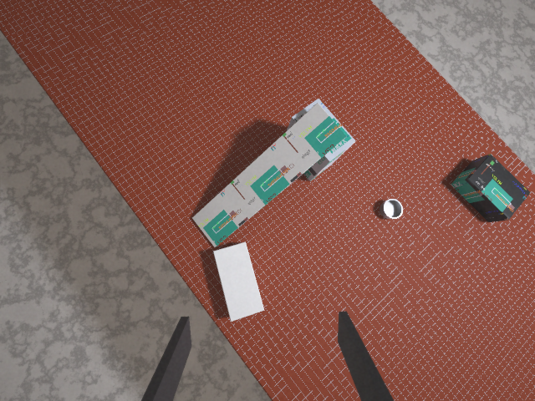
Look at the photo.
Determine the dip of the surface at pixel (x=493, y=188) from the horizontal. Around 0°.
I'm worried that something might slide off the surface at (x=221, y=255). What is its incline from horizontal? Around 0°.
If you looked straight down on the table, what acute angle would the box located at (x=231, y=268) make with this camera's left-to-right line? Around 74°.
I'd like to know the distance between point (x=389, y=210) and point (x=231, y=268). Around 10.0 inches.
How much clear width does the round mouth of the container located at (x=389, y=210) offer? Around 1.1 inches.
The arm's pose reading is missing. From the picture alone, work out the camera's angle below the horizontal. Around 77°.
